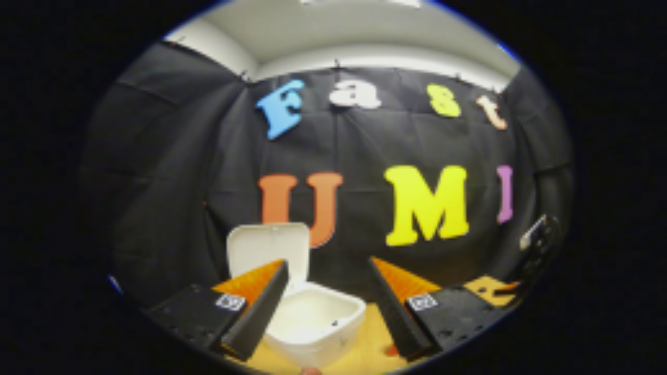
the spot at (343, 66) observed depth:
0.70 metres
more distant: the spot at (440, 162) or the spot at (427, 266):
The spot at (440, 162)
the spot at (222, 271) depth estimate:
0.49 metres
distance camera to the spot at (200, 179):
0.52 metres
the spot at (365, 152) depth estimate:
0.57 metres
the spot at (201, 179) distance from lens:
0.52 metres
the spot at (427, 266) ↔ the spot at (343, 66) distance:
1.18 metres
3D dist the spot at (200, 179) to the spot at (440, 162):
0.95 metres
